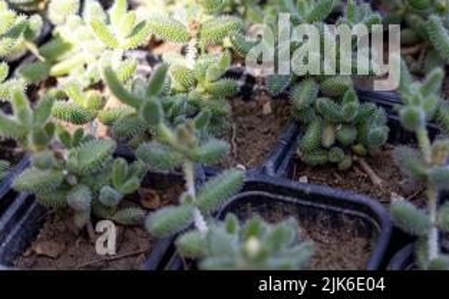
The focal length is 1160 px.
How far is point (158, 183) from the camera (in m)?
0.454
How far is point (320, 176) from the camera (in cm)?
46.5
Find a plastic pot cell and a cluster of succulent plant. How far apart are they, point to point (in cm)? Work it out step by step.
Plastic pot cell: at (316, 217), depth ≈ 43.8 cm
Cluster of succulent plant: at (247, 246), depth ≈ 36.6 cm
Difference in the image plane ≈ 2.1 cm
Depth difference = 43.8 − 36.6 = 7.2 cm
Straight-line distance = √(difference in the image plane² + depth difference²) = √(2.1² + 7.2²) = 7.5 cm
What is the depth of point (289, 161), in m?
0.464
